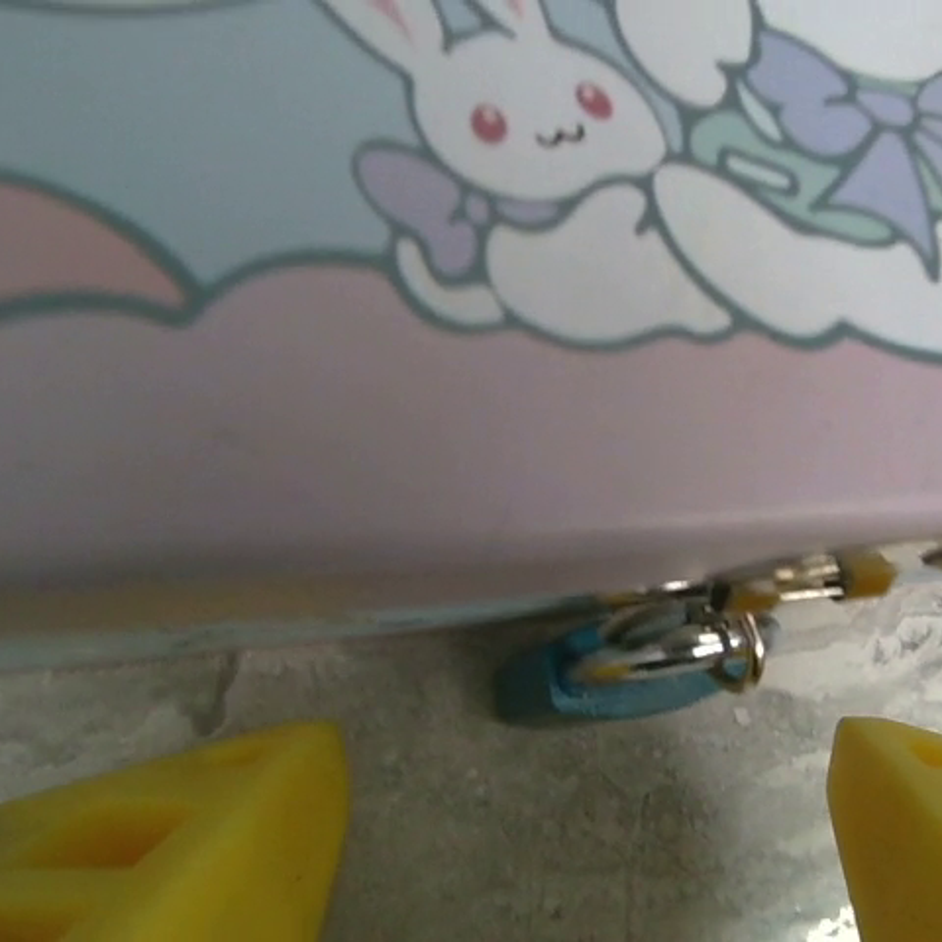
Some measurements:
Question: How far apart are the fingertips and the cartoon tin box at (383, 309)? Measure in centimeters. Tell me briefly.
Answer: The separation between the fingertips and the cartoon tin box at (383, 309) measures 7.2 cm.

